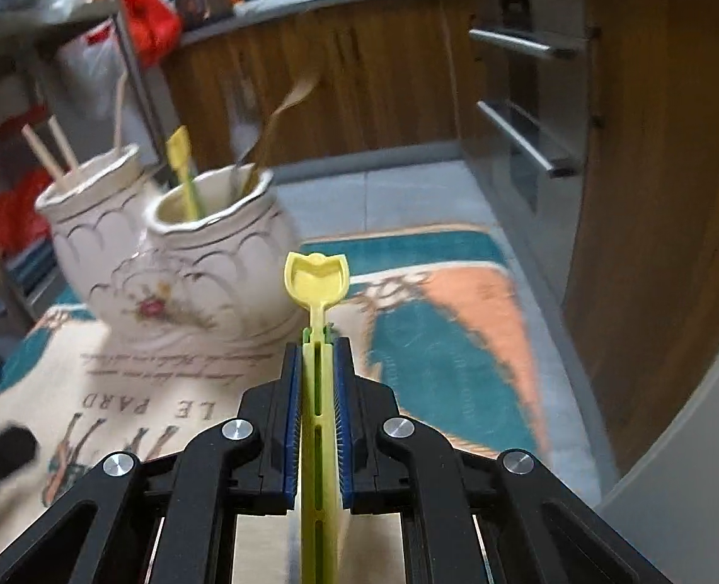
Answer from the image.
farthest of pixel column 386, row 549 and the cream two-pot holder at column 174, row 259: The cream two-pot holder at column 174, row 259.
the yellow utensil at column 183, row 171 distance to camera: 23.1 cm.
the yellow-green spoon at column 317, row 411 distance from viewpoint: 10.7 cm.
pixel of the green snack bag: Not in the image.
